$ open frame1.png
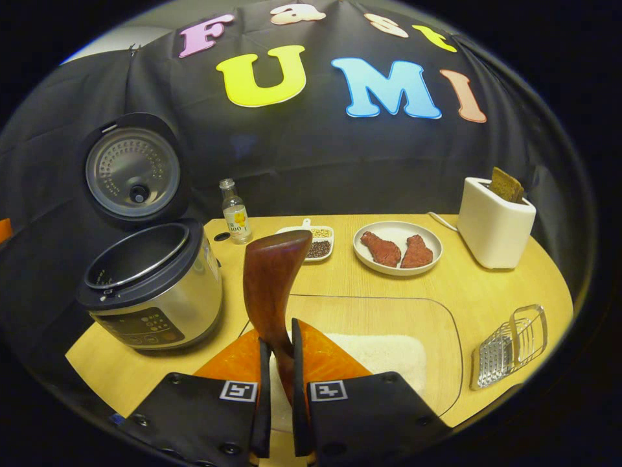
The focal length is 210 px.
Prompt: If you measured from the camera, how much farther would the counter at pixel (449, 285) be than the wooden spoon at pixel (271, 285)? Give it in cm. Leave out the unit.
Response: 24.5

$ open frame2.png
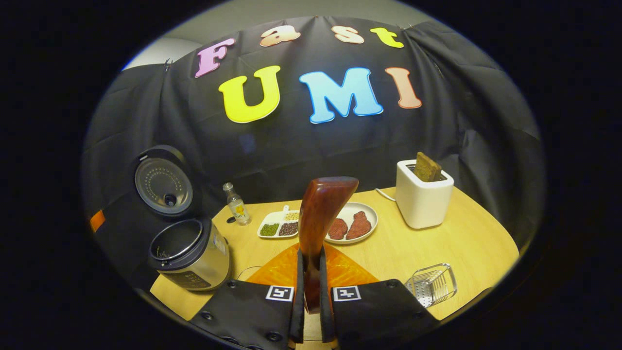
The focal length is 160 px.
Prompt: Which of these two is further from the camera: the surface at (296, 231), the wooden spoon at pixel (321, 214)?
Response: surface at (296, 231)

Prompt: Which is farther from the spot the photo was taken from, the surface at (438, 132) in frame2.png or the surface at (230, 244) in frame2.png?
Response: surface at (438, 132) in frame2.png

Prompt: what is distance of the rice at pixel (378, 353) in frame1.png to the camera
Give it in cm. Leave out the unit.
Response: 22.3

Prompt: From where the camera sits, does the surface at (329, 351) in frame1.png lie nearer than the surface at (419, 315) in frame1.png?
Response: yep

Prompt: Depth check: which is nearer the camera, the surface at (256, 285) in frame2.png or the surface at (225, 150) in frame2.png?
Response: surface at (256, 285) in frame2.png

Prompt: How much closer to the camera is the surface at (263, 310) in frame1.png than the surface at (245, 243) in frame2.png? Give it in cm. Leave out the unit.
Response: 39.3

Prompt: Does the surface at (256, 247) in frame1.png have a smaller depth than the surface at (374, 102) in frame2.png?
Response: yep

